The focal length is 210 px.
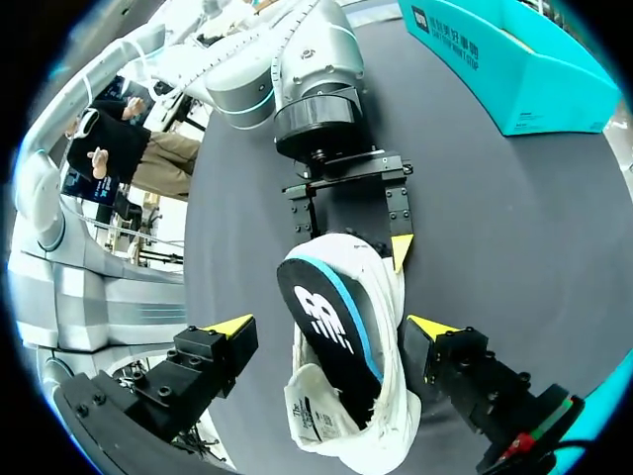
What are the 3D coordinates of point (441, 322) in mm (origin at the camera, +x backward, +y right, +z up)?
(-182, 113, -81)

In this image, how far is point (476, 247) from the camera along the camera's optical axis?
17.9cm

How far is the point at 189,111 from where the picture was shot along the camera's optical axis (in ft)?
9.280

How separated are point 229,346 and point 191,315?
0.417 meters

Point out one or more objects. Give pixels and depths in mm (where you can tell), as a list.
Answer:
- tongue [317, 421]
- black insole [325, 322]: 124 mm

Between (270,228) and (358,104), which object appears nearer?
(358,104)

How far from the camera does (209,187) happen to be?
1.330 ft

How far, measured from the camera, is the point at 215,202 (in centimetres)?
38.0

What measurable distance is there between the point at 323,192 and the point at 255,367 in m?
0.285

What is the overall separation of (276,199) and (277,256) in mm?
87

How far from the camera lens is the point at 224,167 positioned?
392mm

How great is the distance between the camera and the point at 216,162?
16.39 inches

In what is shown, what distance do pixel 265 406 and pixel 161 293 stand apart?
58.2cm

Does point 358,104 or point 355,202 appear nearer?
point 358,104

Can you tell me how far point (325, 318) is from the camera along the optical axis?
0.403 ft

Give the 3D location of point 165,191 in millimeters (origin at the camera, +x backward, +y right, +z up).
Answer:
(-928, -1003, 315)

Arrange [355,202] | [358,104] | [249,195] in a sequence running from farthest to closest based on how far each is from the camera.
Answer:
[249,195] > [355,202] > [358,104]

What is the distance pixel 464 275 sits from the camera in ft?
0.593
